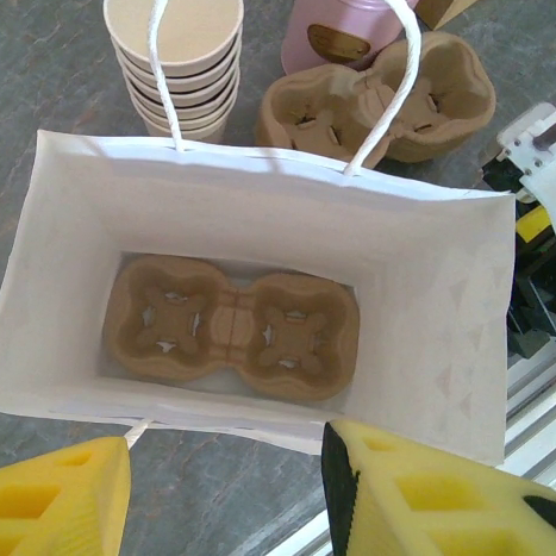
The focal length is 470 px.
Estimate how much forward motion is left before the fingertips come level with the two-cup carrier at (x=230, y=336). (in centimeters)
That'd be 27.5 cm.
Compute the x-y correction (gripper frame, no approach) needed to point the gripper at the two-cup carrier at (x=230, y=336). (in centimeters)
Move the gripper 0.4 cm to the right and 15.8 cm down.
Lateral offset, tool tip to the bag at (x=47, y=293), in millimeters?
Around 87 mm to the left.
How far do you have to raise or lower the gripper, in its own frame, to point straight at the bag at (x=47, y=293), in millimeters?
The TCP, moving up or down in the end effector's frame to center on the bag at (x=47, y=293), needs to go 37 mm down.
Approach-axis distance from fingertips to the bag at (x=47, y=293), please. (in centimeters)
The bag at (x=47, y=293) is 13.0 cm ahead.
